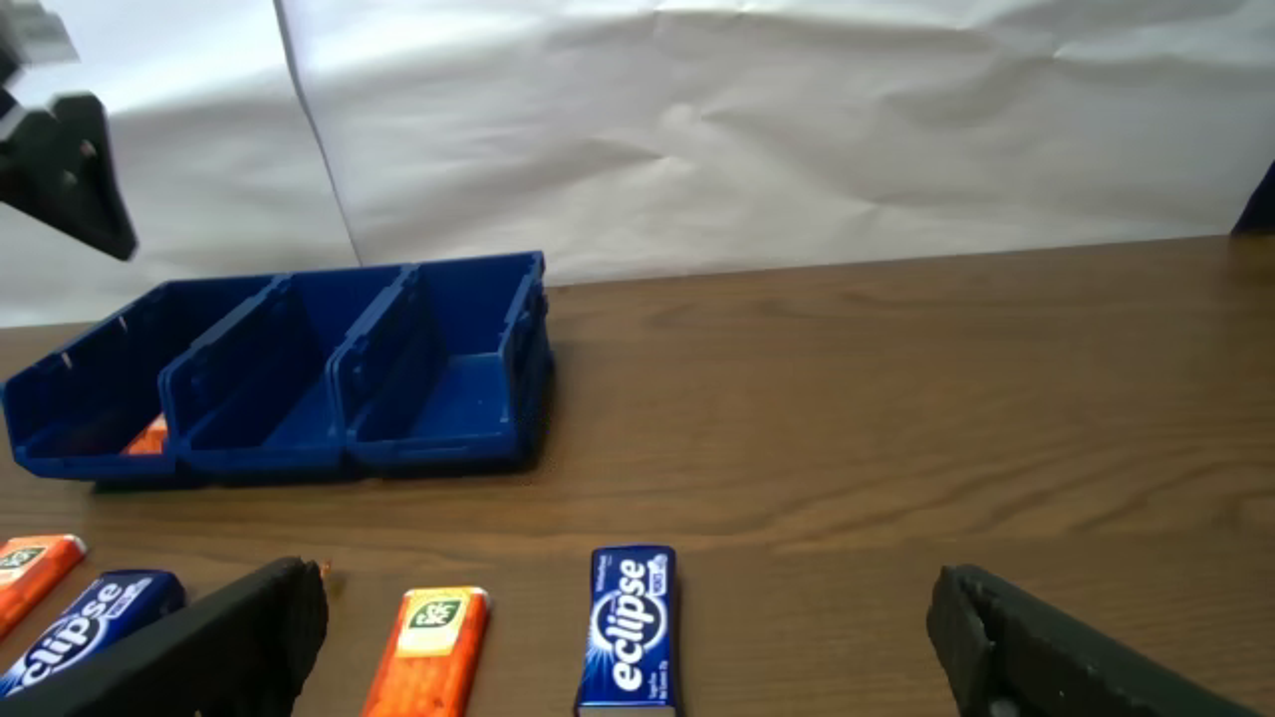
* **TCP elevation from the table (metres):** 0.17
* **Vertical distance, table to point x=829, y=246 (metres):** 0.02
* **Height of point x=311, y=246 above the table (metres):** 0.06
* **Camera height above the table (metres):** 0.25
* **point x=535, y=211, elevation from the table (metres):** 0.08
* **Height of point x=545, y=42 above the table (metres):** 0.21
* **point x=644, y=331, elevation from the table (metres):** 0.00
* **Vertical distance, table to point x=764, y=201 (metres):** 0.07
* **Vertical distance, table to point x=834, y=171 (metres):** 0.09
